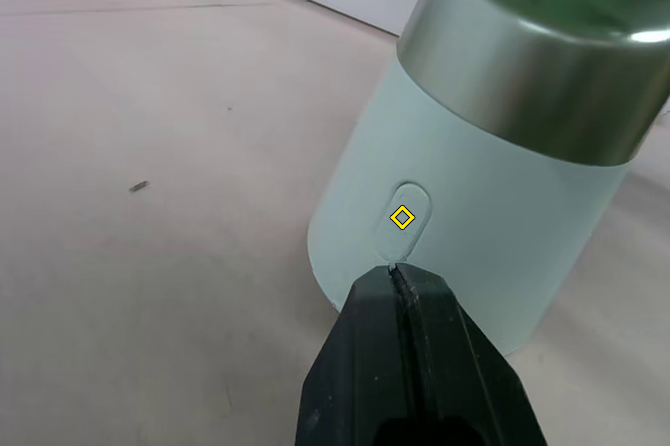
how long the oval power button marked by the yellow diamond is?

1.9 centimetres

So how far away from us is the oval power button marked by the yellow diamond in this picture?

10.4 centimetres

